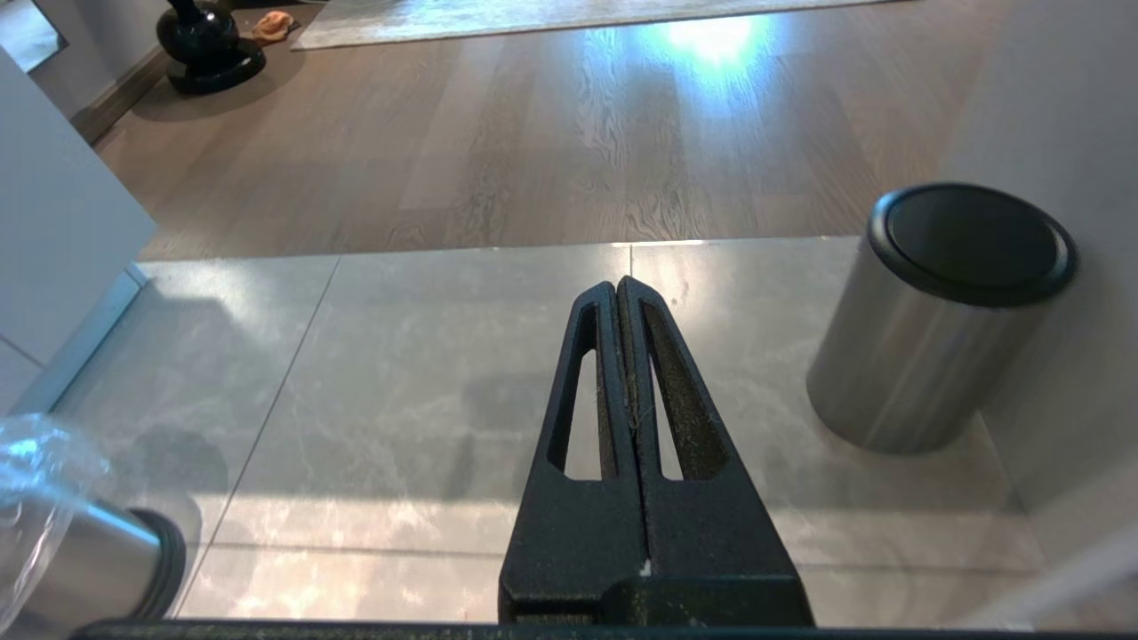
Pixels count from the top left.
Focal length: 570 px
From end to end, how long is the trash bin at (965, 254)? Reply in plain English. I make the trash bin at (965, 254) about 332mm.
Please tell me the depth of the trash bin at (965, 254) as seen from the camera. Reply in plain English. Estimated at 578mm.
